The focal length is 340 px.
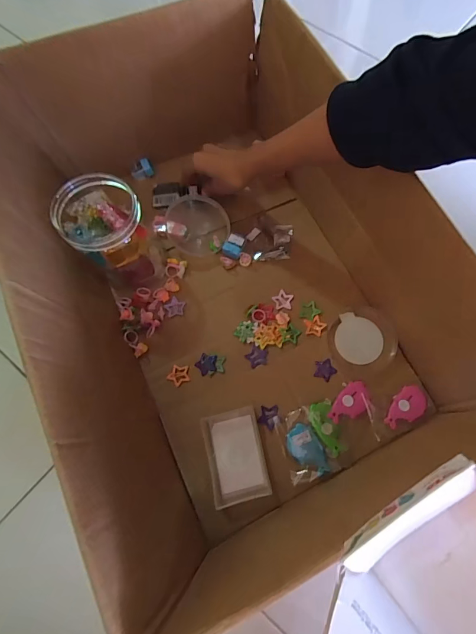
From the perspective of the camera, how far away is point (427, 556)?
0.198m

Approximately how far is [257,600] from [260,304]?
32.4 centimetres

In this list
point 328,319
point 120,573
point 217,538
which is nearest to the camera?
point 120,573

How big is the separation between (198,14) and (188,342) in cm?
40.0

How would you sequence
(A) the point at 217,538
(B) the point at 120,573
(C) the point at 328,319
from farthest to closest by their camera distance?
(C) the point at 328,319 > (A) the point at 217,538 > (B) the point at 120,573

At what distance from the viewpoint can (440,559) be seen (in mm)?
196

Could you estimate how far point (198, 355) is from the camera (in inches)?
18.36

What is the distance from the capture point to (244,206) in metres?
0.537

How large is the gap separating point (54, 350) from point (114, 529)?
0.147 m

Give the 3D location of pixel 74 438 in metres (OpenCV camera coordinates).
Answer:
(-0.119, 0.090, 0.279)

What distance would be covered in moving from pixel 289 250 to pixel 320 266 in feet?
0.169

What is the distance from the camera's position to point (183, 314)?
48.7 cm

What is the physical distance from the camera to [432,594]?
198mm

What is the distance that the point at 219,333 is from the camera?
1.549 ft

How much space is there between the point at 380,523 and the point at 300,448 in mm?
224

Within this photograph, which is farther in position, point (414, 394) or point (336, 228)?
point (336, 228)

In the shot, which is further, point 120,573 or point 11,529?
point 11,529

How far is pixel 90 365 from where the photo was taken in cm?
37.4

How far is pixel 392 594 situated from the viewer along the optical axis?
202mm

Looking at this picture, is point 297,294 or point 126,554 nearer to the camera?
point 126,554

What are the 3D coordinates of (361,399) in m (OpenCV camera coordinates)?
(0.155, 0.102, 0.411)

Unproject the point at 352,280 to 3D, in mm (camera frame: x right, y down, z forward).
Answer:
(162, -51, 460)

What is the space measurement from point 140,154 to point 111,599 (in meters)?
0.546
